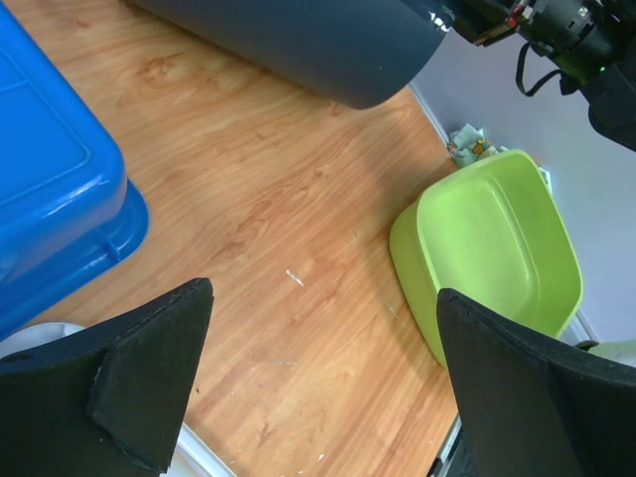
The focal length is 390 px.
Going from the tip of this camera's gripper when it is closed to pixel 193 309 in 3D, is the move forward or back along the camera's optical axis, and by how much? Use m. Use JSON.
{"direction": "back", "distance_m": 0.020}

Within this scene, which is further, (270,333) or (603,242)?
(603,242)

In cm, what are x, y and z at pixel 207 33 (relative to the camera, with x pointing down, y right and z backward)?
(-20.5, -11.5, -37.8)

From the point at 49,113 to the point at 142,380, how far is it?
0.637ft

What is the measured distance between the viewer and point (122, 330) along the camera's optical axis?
91 mm

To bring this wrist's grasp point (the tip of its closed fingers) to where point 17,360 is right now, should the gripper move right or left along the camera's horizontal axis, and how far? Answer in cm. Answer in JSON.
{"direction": "left", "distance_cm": 5.5}

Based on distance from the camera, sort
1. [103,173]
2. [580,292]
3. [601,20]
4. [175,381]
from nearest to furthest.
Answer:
[175,381] → [103,173] → [601,20] → [580,292]

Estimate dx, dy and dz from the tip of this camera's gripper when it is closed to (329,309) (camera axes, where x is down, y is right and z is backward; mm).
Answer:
(59, 7, -295)

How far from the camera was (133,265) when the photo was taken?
1.112 ft

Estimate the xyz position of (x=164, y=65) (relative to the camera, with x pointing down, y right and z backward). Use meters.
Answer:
(-0.182, -0.164, -0.396)

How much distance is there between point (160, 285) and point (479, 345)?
12.10 inches

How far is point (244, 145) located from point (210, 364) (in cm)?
23.2

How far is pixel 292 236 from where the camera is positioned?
0.439m

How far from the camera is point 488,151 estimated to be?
668mm

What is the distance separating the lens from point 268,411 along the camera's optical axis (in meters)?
0.378

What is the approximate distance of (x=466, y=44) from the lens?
617mm

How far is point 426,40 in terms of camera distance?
0.375 metres

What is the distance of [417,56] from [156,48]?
267 mm

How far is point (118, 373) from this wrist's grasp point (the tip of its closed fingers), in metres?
0.080

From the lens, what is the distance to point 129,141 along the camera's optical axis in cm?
36.0

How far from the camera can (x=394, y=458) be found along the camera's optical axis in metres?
0.449

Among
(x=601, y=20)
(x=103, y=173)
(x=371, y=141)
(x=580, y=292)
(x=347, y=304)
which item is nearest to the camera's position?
(x=103, y=173)

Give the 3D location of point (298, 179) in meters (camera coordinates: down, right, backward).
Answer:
(-0.074, -0.030, -0.461)

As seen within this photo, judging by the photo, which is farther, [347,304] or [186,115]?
[347,304]

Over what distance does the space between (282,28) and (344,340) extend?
0.327m

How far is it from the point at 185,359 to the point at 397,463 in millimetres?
418
